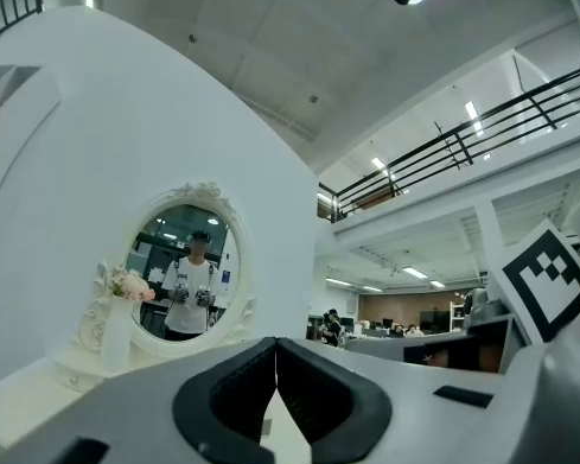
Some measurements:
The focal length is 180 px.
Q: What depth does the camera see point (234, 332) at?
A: approximately 61.1 cm
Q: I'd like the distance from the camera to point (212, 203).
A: approximately 72.3 cm
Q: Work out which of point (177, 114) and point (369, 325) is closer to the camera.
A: point (177, 114)
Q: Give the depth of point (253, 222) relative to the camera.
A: approximately 83.7 cm
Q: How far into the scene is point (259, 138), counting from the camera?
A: approximately 104.9 cm
